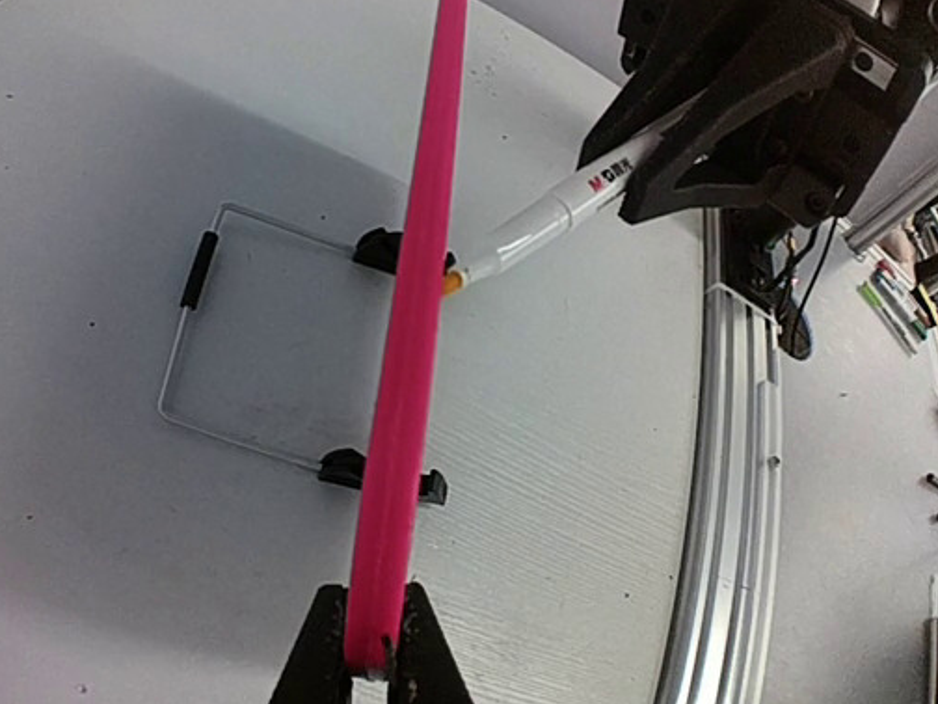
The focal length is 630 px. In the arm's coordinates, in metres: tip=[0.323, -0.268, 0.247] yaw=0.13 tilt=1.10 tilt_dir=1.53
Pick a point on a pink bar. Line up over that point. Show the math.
Pink bar: pixel (412, 345)
Where the gripper would land: (224, 648)
Error right in the picture ~ -0.009 m, after correcting for the viewing angle (in raw pixels, the point is right of the landing spot)
Error up in the picture ~ 0.026 m
Picture right, in the arm's axes = (cos(yaw), sin(yaw)) = (cos(0.13), sin(0.13)) = (0.992, 0.130)
Picture up, in the arm's axes = (-sin(yaw), cos(yaw)) = (-0.130, 0.992)
Move = error right * picture right + error up * picture up = -0.009 * (0.992, 0.130) + 0.026 * (-0.130, 0.992) = (-0.012, 0.025) m
Goal = tip + move = (0.323, -0.268) + (-0.012, 0.025) = (0.311, -0.243) m
Distance to move = sqrt((-0.012)**2 + 0.025**2) = 0.028 m
Lined up before moving (within 0.02 m)? 0.028 >= 0.02, so no
